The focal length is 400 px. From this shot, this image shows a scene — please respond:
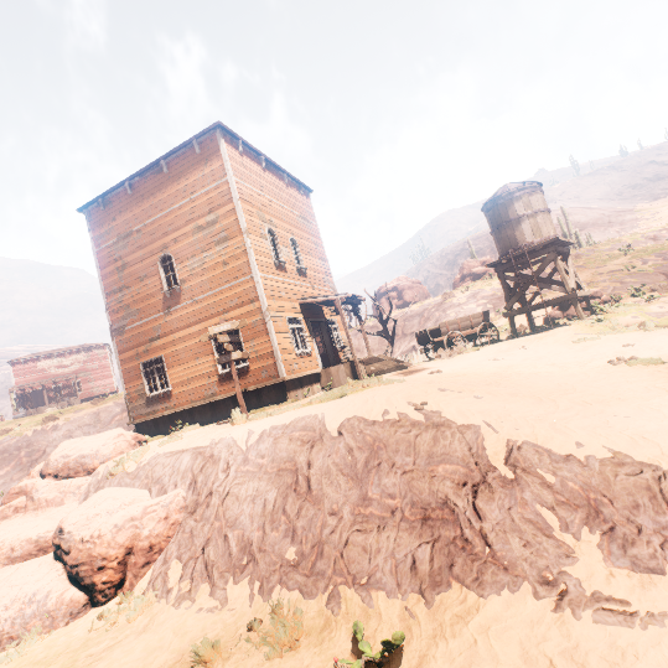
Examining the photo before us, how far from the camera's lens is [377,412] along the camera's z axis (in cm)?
764

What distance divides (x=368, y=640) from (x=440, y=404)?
378 centimetres

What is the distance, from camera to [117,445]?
493 inches

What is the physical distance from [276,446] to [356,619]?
3.65 metres

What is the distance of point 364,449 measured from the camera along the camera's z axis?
691 centimetres

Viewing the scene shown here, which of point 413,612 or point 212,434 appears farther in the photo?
point 212,434

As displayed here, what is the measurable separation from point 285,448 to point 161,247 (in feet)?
40.1

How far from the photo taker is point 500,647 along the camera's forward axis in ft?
13.0

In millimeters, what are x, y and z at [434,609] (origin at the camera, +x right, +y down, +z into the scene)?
(1156, 3182, 4670)

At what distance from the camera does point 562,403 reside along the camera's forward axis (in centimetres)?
693

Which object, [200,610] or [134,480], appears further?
[134,480]

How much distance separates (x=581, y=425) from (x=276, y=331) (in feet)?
35.4

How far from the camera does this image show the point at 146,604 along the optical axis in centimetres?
692

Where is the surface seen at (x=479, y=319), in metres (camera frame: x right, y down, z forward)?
(6.57, -0.69, 18.14)

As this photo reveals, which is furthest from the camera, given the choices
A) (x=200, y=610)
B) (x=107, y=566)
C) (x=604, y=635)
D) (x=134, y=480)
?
(x=134, y=480)

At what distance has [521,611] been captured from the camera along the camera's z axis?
4188 mm

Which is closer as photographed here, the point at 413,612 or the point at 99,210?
the point at 413,612

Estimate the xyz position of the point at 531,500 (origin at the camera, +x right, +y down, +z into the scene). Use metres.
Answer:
(2.50, 2.11, 5.12)

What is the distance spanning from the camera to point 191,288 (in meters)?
16.0

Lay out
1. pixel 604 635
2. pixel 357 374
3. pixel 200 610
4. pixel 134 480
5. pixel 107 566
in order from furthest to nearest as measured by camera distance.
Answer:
pixel 357 374
pixel 134 480
pixel 107 566
pixel 200 610
pixel 604 635

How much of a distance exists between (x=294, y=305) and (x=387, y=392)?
30.3 feet

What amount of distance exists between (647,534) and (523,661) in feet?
6.19

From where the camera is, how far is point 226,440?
9.26m
